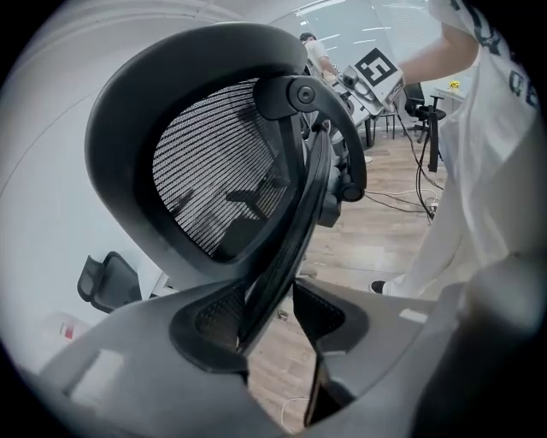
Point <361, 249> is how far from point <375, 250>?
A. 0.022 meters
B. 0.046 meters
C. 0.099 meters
C.
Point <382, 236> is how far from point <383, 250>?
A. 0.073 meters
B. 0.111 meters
B.
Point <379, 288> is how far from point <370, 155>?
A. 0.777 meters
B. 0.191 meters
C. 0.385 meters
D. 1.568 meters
D.
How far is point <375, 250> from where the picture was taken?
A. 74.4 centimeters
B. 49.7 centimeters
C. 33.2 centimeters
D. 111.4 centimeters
A.
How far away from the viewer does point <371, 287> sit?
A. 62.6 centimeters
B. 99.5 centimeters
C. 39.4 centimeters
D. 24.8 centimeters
A.
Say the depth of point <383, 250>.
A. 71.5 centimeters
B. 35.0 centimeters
A.
